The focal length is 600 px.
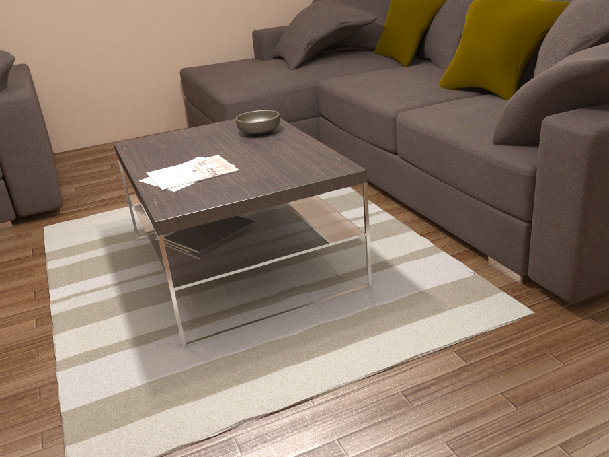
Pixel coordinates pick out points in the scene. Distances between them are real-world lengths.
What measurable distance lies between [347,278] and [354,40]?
2496mm

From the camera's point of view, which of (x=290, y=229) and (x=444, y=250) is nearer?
(x=290, y=229)

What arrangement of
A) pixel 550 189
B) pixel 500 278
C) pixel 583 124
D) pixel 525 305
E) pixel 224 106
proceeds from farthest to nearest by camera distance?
pixel 224 106 > pixel 500 278 > pixel 525 305 > pixel 550 189 > pixel 583 124

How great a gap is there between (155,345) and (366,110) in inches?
70.6

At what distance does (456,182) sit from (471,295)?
0.56 m

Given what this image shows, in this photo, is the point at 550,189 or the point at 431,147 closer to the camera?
the point at 550,189

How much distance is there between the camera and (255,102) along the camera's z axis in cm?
387

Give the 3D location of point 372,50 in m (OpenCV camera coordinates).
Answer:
(0.54, -1.41, 4.71)

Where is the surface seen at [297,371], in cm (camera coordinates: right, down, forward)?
(-3, 52, 217)

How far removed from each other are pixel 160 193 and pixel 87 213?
1555 millimetres

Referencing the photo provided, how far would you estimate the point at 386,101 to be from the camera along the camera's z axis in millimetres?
3337

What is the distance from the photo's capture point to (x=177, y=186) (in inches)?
94.9

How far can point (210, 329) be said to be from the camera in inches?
97.0

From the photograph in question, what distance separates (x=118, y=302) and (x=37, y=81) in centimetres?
273

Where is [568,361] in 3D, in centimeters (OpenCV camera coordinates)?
(94, 47, 210)

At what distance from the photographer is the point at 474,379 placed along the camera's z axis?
2059 mm

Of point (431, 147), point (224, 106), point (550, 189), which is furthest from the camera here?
point (224, 106)

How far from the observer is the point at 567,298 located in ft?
7.52

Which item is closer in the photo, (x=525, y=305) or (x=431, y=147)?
(x=525, y=305)

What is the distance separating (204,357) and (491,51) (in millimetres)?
2142

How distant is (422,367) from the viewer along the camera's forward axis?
84.1 inches

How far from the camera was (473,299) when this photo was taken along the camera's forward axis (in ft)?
8.16

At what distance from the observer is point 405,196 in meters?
3.25
